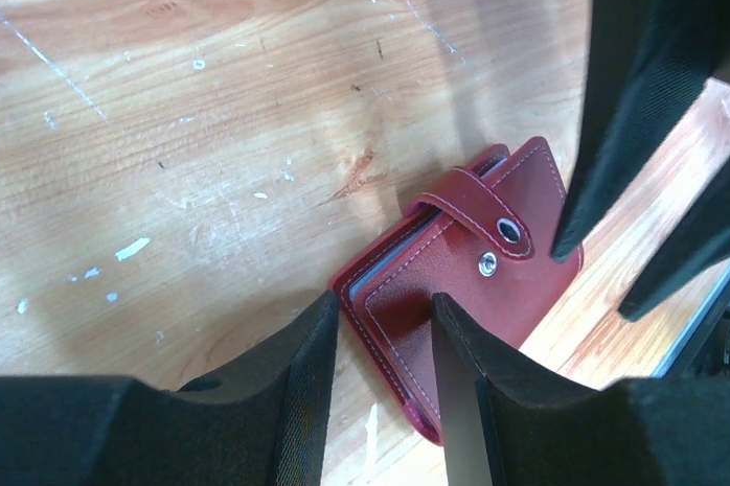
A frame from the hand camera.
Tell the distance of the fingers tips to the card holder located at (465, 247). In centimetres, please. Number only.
3.3
